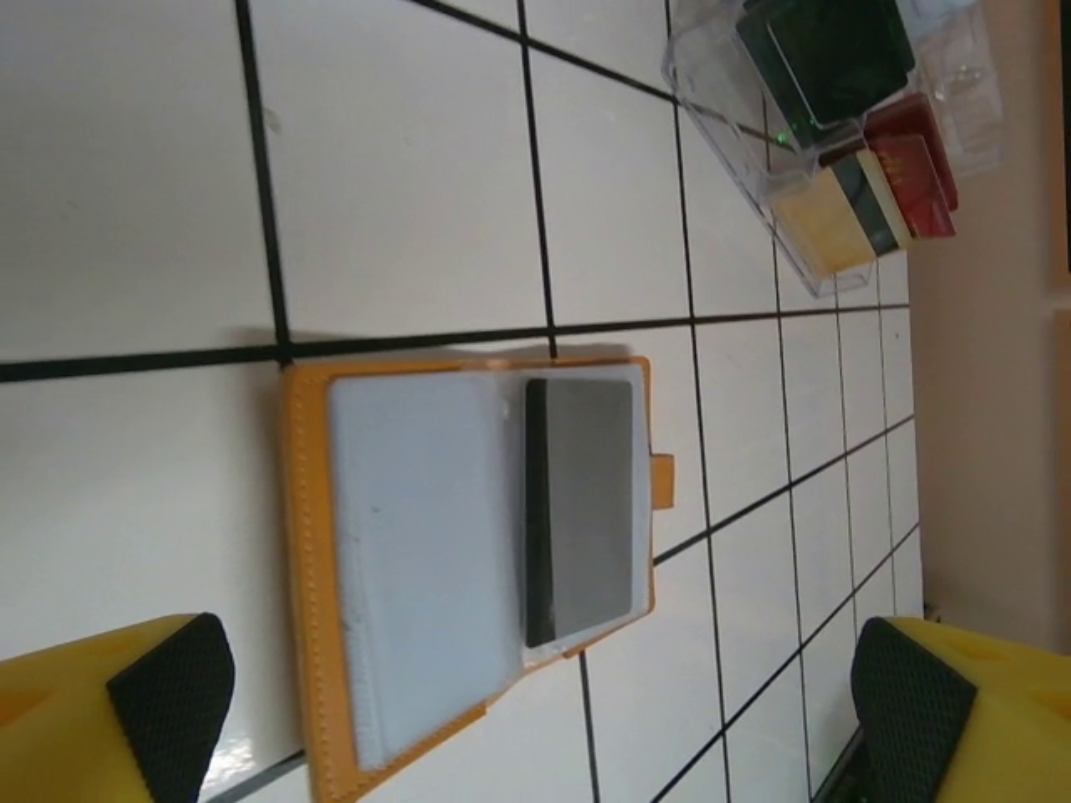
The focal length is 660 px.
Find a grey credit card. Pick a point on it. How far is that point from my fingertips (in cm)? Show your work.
Where the fingertips would meet: pixel (542, 646), depth ≈ 9.4 cm
Grey credit card: pixel (578, 419), depth ≈ 22.2 cm
Ahead = object depth - fingertip depth = 22.2 - 9.4 = 12.8 cm
Right of the fingertips ≈ 1.4 cm
Down from the fingertips ≈ -3.0 cm
Straight-line distance = sqrt(ahead^2 + right^2 + down^2) = sqrt(12.8^2 + 1.4^2 + (-3.0)^2) = 13.2 cm
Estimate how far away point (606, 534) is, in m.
0.23
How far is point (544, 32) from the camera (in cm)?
23.3
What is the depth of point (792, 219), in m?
0.37
